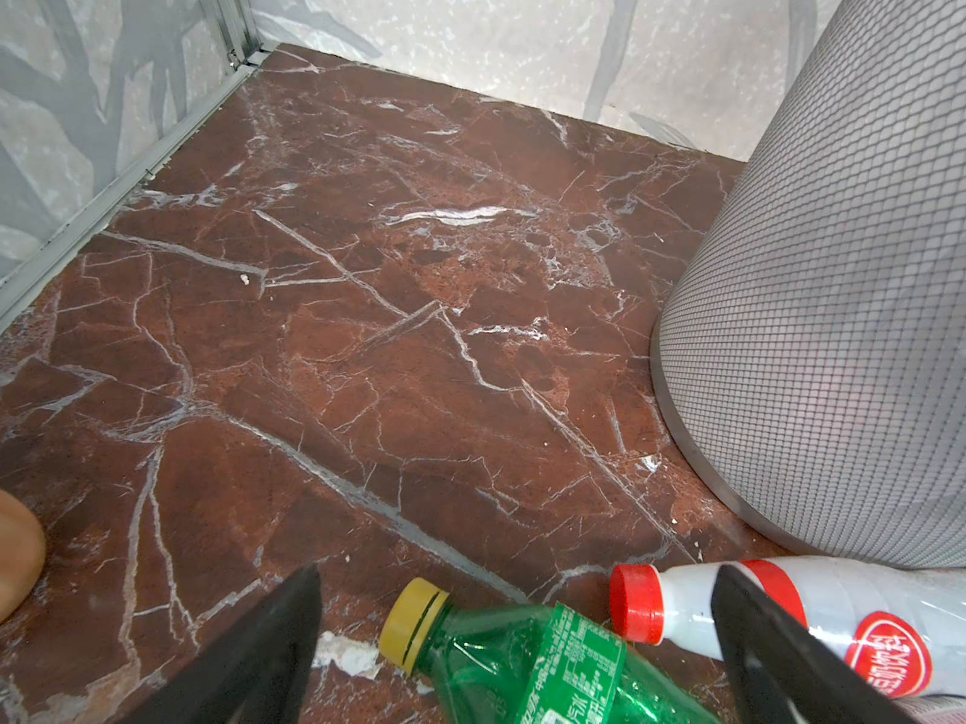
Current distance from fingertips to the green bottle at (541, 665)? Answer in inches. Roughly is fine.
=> 3
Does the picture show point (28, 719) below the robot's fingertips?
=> yes
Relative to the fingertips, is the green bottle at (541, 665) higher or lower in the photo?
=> lower
